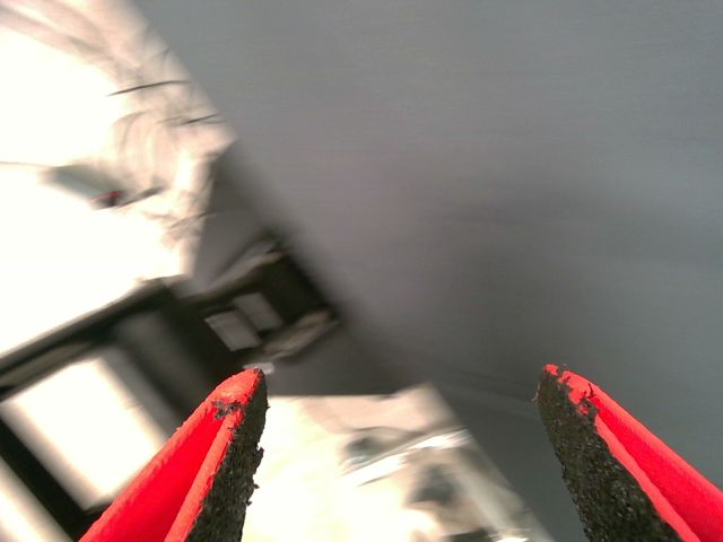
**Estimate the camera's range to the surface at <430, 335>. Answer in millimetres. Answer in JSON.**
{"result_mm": 201}

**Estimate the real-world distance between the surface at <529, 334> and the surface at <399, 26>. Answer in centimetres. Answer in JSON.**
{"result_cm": 13.4}

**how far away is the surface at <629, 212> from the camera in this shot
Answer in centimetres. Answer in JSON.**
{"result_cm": 15.9}

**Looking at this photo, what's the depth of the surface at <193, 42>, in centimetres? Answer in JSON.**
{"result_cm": 19.4}

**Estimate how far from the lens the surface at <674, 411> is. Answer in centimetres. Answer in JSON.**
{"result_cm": 17.6}

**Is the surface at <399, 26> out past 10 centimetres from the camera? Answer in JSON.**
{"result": true}

